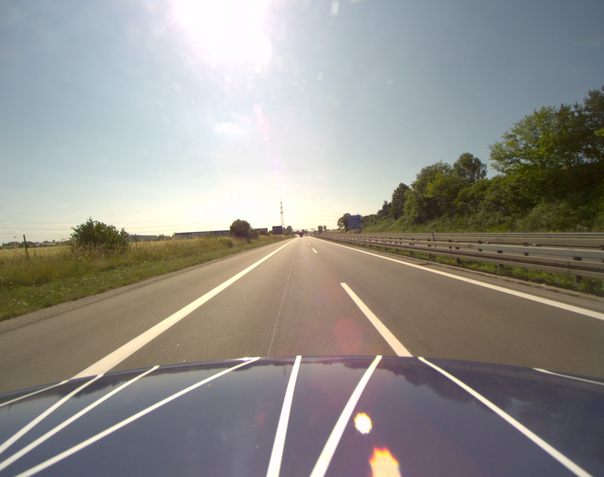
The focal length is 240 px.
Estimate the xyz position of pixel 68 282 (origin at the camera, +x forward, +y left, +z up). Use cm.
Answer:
(827, 823, -154)

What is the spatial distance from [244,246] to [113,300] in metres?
25.6

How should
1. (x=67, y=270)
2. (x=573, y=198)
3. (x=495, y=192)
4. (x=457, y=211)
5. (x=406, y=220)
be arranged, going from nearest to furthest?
(x=67, y=270) → (x=573, y=198) → (x=495, y=192) → (x=457, y=211) → (x=406, y=220)

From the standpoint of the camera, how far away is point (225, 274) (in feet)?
34.2

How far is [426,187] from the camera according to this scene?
46.8m

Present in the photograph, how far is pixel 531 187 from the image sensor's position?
98.2ft

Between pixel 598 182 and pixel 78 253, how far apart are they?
39538mm

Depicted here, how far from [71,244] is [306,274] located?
11361 millimetres

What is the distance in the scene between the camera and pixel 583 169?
22197 mm

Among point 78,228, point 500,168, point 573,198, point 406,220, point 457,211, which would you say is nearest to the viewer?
point 78,228

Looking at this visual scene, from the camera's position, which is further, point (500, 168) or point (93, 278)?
point (500, 168)

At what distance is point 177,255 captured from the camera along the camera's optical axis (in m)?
16.7

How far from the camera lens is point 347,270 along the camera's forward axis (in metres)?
10.2

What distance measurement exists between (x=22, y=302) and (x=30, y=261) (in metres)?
3.77

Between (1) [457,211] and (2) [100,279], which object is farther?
(1) [457,211]

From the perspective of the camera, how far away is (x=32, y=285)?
749cm

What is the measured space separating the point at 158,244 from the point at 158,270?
7.95 metres

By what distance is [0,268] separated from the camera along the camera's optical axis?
7032 mm

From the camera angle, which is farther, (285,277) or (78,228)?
(78,228)

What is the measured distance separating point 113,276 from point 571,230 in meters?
33.4

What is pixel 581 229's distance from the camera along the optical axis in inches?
799

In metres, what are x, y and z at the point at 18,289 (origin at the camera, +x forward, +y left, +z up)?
(7.03, 8.54, -1.54)

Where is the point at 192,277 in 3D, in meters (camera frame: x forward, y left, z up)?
(9.90, 4.62, -1.63)
